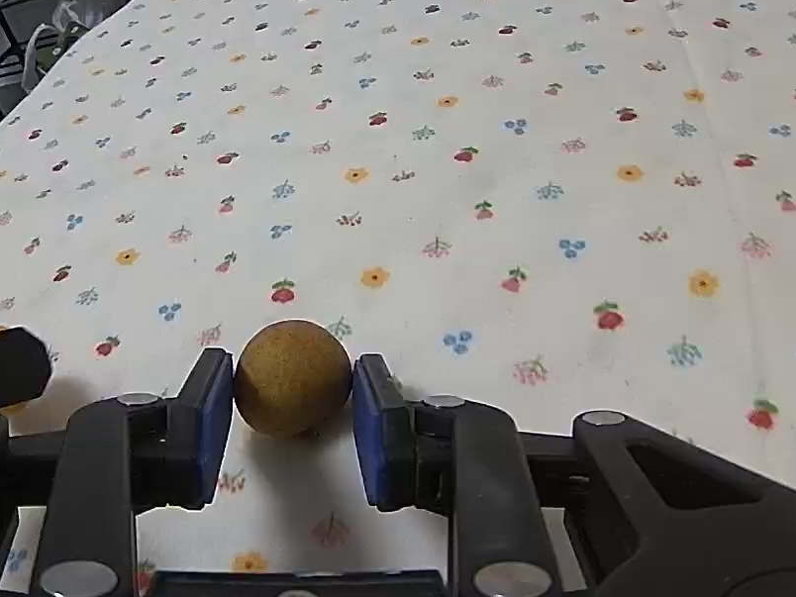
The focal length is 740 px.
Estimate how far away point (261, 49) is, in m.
0.346
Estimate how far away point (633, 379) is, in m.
0.151
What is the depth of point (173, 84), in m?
0.346
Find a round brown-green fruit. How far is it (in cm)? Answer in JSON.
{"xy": [295, 374], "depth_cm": 13.8}
